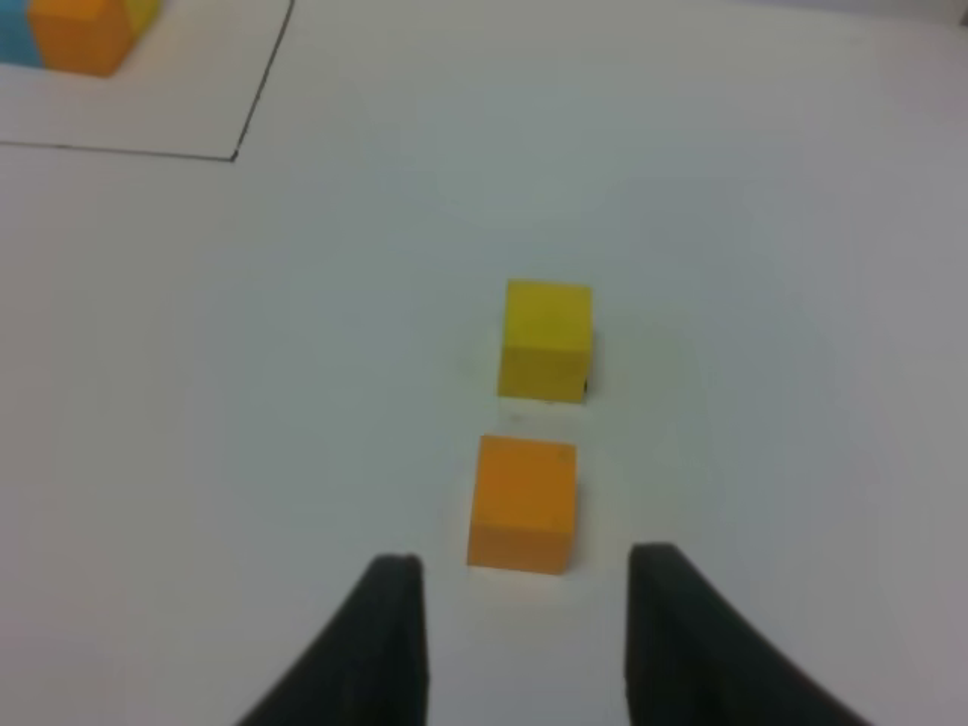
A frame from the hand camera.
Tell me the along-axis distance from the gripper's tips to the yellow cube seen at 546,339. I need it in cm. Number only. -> 27.5
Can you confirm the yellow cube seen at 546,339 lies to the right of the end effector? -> Yes.
